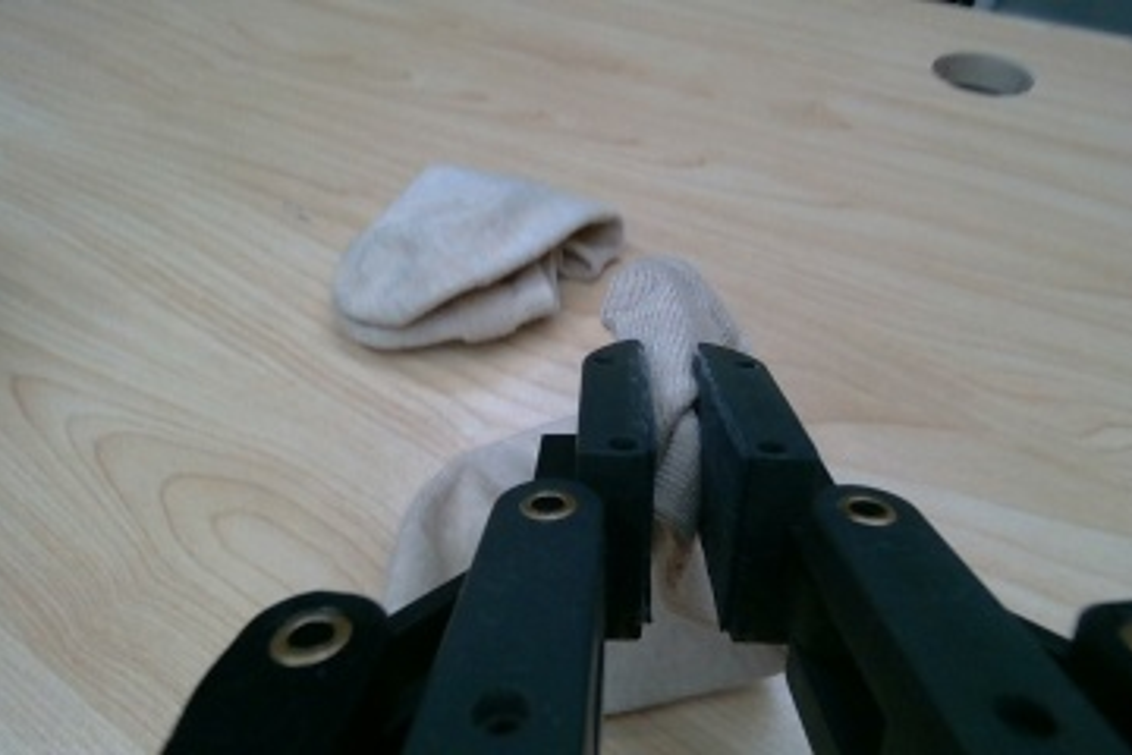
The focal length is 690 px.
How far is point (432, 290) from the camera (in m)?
0.206
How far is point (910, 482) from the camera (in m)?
0.190
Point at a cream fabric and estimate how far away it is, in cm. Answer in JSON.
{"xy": [448, 275], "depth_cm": 20.8}
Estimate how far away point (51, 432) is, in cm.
20.2
